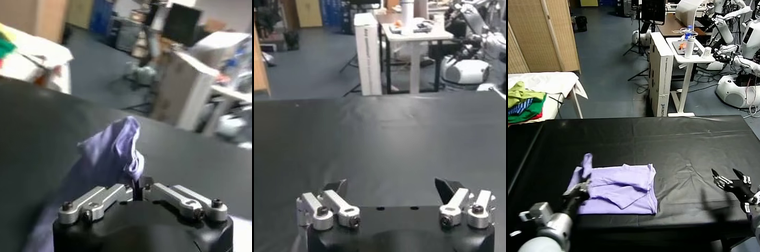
> Where along the depth axis is the point at <462, 105>, counting from the camera? I need it in meters. No need to be exact.
around 0.5 meters
> The point at <309, 100> or the point at <501, 4>, farther from camera?
the point at <501, 4>
> Guess how far the point at <401, 118> is from the lens. I need it in meters. No need to be exact.
around 0.5 meters
> How far into the scene is the point at <419, 7>, counting from the camera? I need it in meters. No need to be exact.
around 2.3 meters
